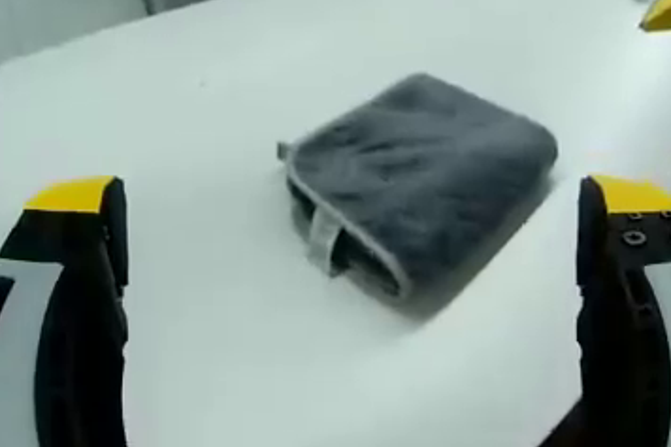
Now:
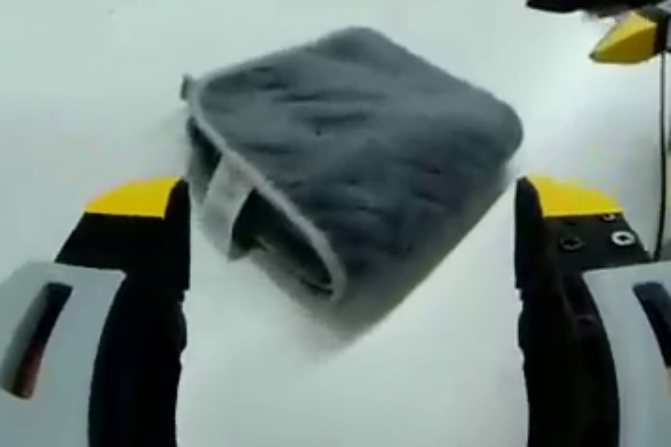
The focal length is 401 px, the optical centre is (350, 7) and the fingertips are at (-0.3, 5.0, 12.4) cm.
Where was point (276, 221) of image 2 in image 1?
[359, 248]
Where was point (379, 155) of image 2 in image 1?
[431, 190]
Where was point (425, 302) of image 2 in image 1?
[472, 297]
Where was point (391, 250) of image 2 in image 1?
[443, 261]
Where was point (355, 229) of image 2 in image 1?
[413, 248]
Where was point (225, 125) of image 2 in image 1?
[315, 181]
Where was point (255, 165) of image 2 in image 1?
[339, 209]
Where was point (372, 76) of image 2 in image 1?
[429, 121]
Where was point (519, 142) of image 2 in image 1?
[555, 157]
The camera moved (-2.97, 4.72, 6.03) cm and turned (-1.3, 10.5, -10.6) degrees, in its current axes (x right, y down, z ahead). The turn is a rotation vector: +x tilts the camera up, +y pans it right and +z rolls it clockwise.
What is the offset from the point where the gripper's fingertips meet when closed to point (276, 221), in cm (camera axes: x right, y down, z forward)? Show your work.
In image 1: (359, 248)
Lens distortion: too large to triangulate
Depth ≈ 17.7 cm
Right of the camera ≈ -3.7 cm
Down from the camera ≈ 10.7 cm
Offset = (right, down, depth) - fingertips = (-3.7, 10.7, 17.7) - (-0.3, 5.0, 12.4) = (-3.4, 5.7, 5.3) cm
If I closed now, would that point be between the fingertips? no
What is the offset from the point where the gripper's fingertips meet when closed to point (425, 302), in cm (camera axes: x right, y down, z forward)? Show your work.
In image 1: (472, 297)
Lens distortion: too large to triangulate
Depth ≈ 15.8 cm
Right of the camera ≈ 3.7 cm
Down from the camera ≈ 14.8 cm
Offset = (right, down, depth) - fingertips = (3.7, 14.8, 15.8) - (-0.3, 5.0, 12.4) = (4.0, 9.8, 3.4) cm
If I closed now, would that point be between the fingertips? no
